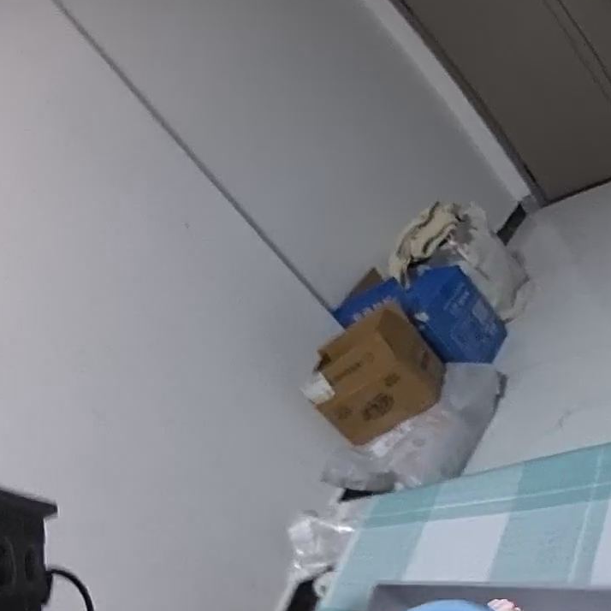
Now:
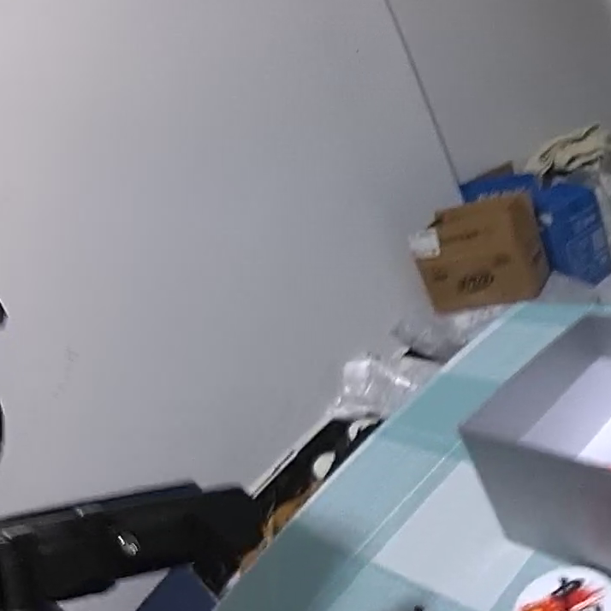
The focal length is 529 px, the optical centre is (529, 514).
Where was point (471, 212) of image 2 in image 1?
[349, 343]
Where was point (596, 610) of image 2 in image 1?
out of view
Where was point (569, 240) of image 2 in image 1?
[452, 326]
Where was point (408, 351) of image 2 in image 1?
[343, 493]
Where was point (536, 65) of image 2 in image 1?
[364, 159]
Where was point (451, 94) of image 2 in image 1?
[292, 226]
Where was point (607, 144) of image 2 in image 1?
[454, 215]
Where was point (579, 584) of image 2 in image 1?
out of view
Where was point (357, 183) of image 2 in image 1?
[235, 354]
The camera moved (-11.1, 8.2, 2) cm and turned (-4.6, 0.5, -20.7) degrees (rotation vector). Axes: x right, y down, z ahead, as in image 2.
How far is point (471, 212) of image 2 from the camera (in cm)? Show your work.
In image 1: (349, 343)
Lens distortion: too large to triangulate
Depth by eye ≈ 109.8 cm
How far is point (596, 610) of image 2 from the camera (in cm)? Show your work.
In image 1: out of view, so can't triangulate
Depth by eye ≈ 19.1 cm
